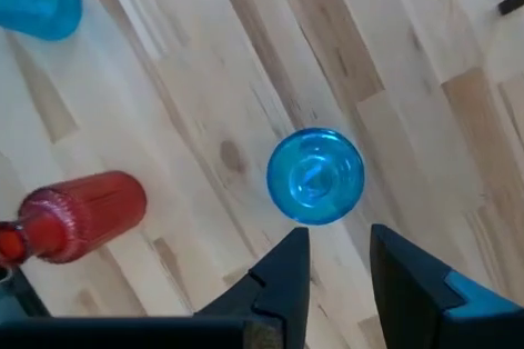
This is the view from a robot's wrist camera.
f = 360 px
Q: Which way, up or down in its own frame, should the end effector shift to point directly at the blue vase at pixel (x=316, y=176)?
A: down
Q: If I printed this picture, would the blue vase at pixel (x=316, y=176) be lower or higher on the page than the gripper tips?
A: higher
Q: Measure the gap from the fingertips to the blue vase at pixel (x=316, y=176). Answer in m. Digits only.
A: 0.134
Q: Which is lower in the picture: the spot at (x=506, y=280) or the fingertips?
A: the spot at (x=506, y=280)
